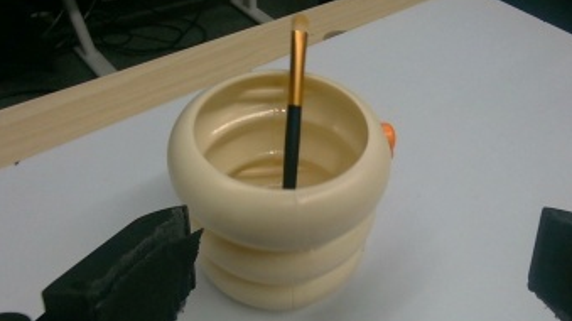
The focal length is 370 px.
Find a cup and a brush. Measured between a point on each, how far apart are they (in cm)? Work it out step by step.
Cup: pixel (282, 242), depth ≈ 15.1 cm
Brush: pixel (297, 58), depth ≈ 18.2 cm
Gap across the image ≈ 8.8 cm
Depth gap = 18.2 - 15.1 = 3.1 cm
Straight-line distance = sqrt(gap across the image^2 + depth gap^2) = sqrt(8.8^2 + 3.1^2) = 9.3 cm
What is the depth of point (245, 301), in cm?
19.8
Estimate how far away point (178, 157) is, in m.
0.15
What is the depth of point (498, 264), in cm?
25.3
